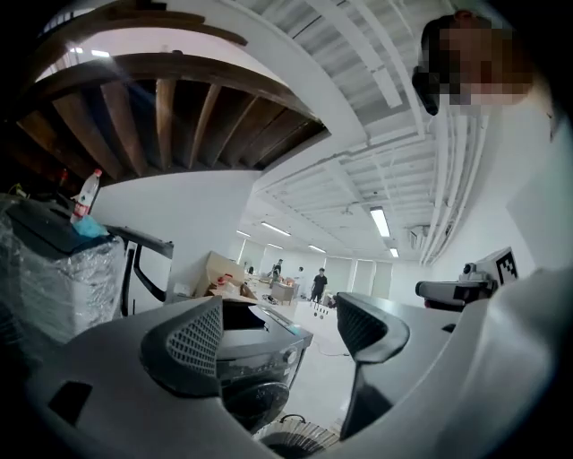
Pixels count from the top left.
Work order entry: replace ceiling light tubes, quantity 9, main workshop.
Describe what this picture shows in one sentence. A wide-angle view past a grey gripper's open jaws shows a bright white room with ceiling lights, a wooden structure overhead at the left, and a few people in the background.
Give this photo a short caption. Fisheye view of a white workspace
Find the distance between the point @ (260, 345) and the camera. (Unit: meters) 0.46 m
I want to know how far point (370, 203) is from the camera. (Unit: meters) 2.07 m
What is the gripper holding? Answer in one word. Nothing
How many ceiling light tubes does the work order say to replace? The work order says to replace 9 ceiling light tubes.
